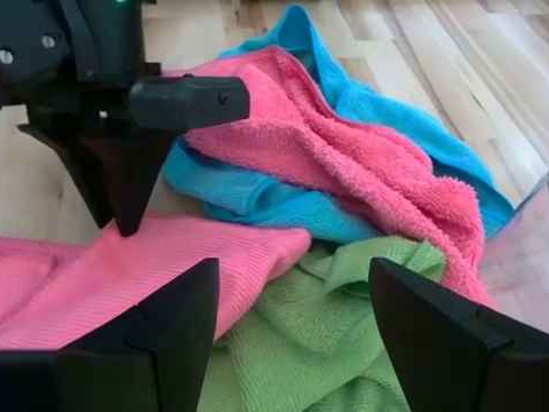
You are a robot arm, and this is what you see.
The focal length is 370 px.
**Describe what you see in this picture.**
Black robot grippers are positioned around a loose pile of pink, blue and green cloths on a light wooden surface.

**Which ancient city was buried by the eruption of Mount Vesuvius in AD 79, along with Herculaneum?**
Pompeii

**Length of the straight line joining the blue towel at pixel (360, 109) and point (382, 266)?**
The Euclidean distance from the blue towel at pixel (360, 109) to point (382, 266) measures 0.226 m.

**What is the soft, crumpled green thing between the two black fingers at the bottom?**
It is a green cloth, like a small towel.

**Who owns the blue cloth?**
I can't tell from the photo who owns it.

